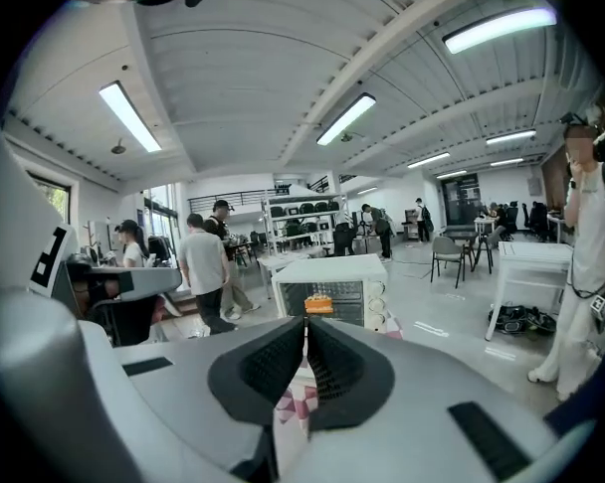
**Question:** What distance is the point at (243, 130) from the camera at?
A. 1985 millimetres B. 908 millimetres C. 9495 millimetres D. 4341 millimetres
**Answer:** A. 1985 millimetres

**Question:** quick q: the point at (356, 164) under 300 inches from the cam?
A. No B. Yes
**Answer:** B. Yes

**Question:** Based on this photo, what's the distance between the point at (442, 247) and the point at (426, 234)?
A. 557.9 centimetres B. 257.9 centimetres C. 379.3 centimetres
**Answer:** C. 379.3 centimetres

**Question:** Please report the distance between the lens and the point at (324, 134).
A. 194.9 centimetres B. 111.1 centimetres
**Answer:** A. 194.9 centimetres

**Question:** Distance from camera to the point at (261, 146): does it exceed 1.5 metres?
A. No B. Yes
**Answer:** B. Yes

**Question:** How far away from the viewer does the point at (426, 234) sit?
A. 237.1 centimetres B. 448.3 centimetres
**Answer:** B. 448.3 centimetres

